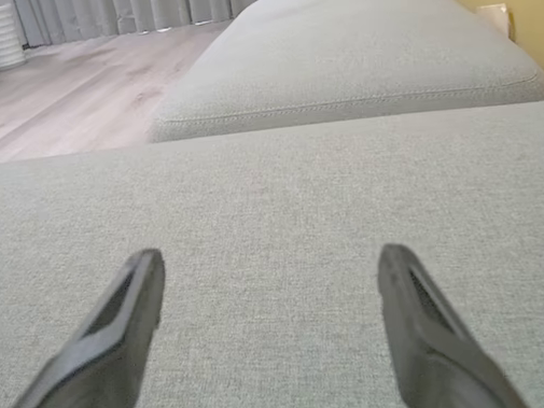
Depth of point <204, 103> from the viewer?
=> It's roughly 73.9 cm from the lens.
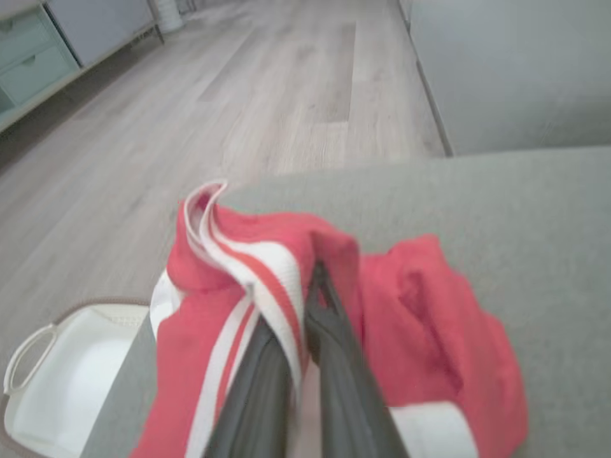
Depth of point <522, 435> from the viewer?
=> It's roughly 12.5 cm from the lens.
